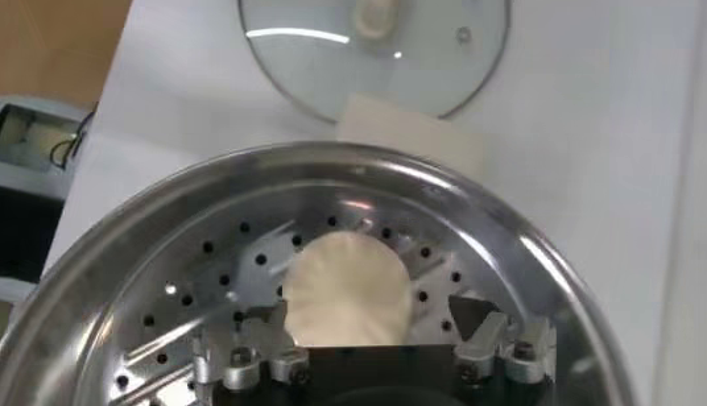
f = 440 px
depth of pixel <25, 7>
(in cm)
Answer:
122.2 centimeters, roughly.
When you look at this picture and think about how far things are from the camera, which would you say is nearer, pixel <168, 286> or pixel <503, 8>?
Answer:
I'd say pixel <168, 286>.
Report the depth value at pixel <557, 240>. (in cm)
Answer:
Roughly 41.8 centimeters from the viewpoint.
Not the pixel distance, the real one: how far is pixel <25, 7> from pixel <119, 88> in cm?
Answer:
approx 112.9 centimeters
How far back from the lens is pixel <232, 61> in cm?
Answer:
The camera is 44.2 centimeters from pixel <232, 61>.
